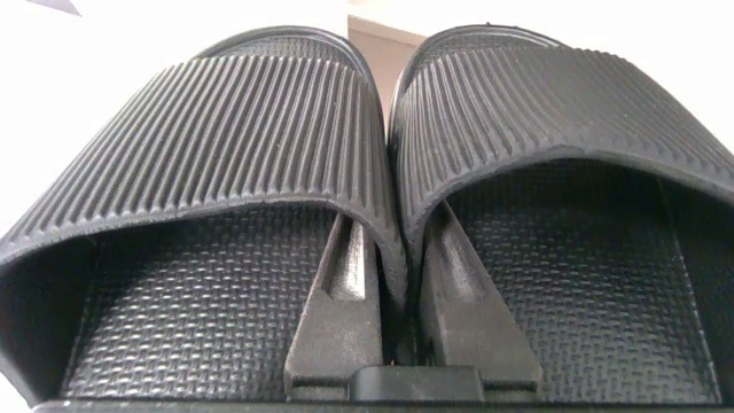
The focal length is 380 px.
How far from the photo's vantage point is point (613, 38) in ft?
1.217

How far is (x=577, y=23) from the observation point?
1.258 ft

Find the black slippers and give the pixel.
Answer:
[287, 149]

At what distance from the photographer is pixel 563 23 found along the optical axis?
0.385m
